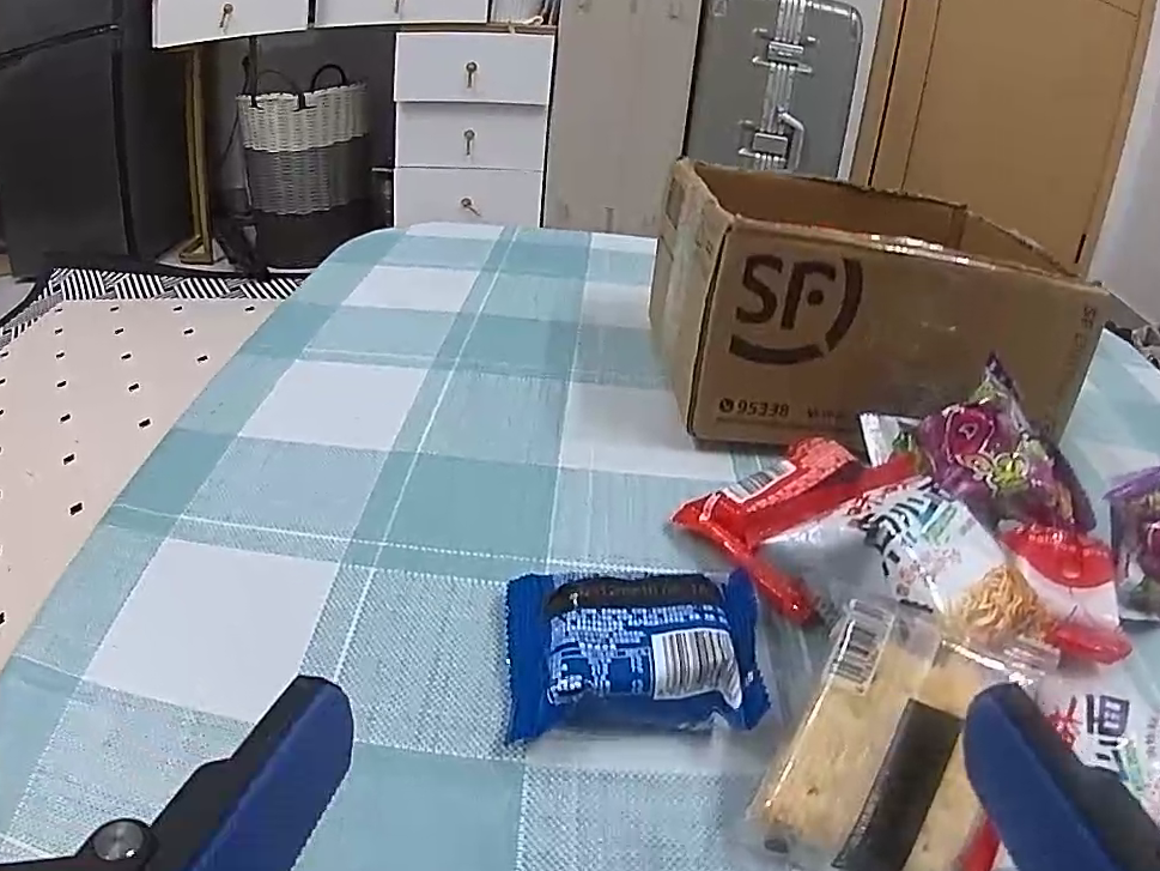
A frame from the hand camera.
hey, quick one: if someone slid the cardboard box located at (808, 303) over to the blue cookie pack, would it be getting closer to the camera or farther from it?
Closer.
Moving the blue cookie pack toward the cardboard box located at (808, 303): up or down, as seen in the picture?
Up.
